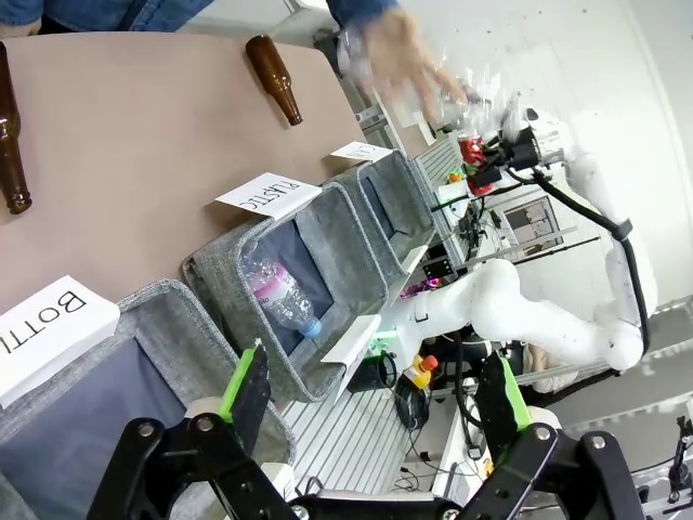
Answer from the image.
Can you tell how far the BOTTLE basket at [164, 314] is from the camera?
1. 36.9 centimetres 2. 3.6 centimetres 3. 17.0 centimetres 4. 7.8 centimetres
1
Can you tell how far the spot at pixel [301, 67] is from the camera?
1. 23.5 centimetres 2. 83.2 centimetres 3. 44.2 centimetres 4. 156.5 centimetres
2
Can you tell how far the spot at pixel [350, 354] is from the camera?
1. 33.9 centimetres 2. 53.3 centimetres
2
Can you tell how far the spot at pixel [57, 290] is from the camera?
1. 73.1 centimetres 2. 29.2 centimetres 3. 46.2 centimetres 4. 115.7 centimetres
2
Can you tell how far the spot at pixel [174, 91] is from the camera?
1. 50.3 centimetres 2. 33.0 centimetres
1
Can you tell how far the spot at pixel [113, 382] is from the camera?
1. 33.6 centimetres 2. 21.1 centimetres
1
